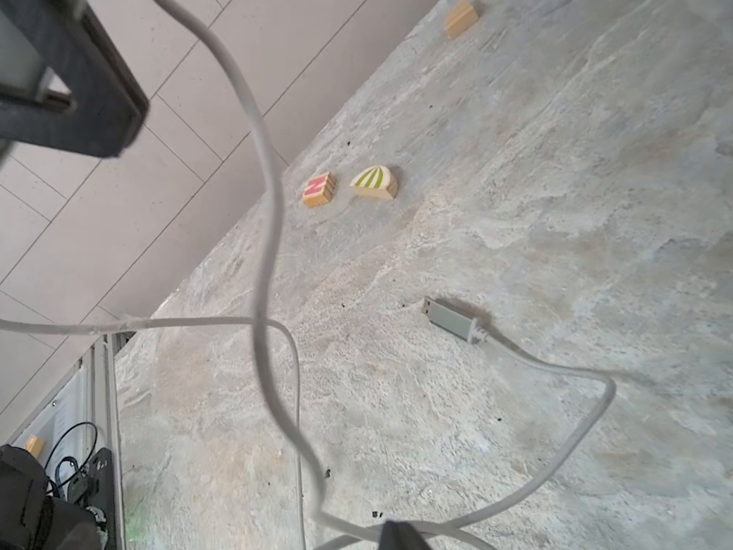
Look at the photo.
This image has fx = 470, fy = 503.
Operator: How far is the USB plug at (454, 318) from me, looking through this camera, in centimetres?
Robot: About 35.5 cm.
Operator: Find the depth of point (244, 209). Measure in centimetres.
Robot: About 66.9 cm.
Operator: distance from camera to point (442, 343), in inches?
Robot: About 14.0 in.
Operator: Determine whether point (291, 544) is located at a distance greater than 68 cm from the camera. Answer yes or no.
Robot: No.
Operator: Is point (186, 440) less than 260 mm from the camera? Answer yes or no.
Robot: No.
